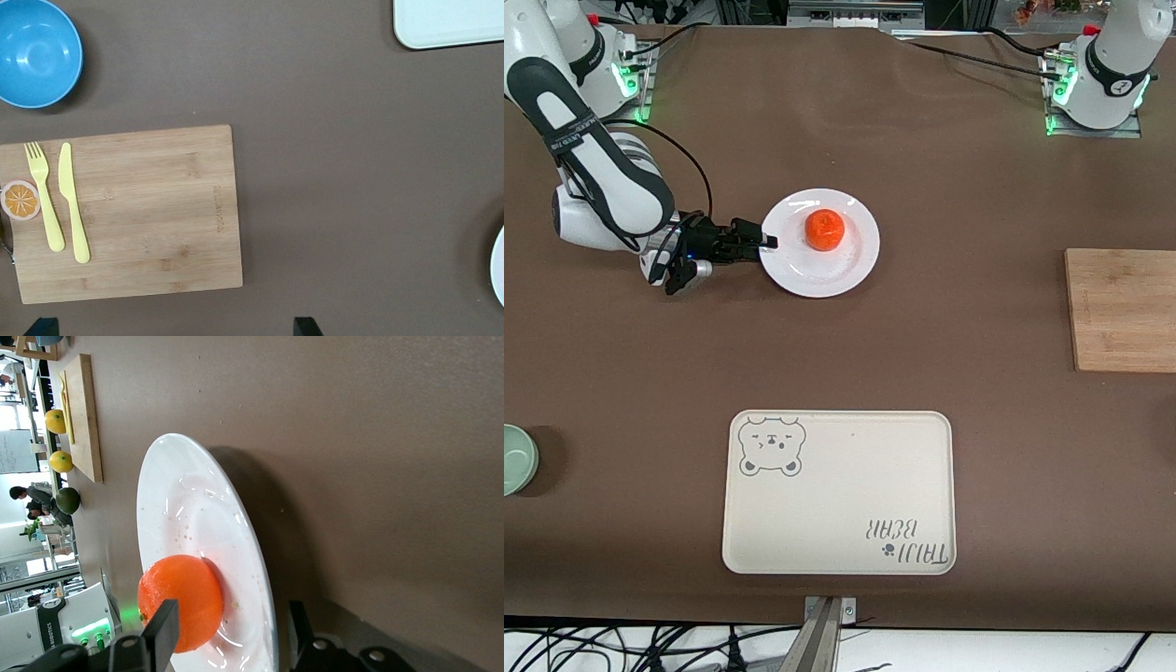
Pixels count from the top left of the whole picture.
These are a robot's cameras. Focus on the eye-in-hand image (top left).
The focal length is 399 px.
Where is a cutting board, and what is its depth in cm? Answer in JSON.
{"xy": [128, 214], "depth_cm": 56.5}
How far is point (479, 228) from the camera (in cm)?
58.4
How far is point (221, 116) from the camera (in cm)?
55.6
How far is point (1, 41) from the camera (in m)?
0.510
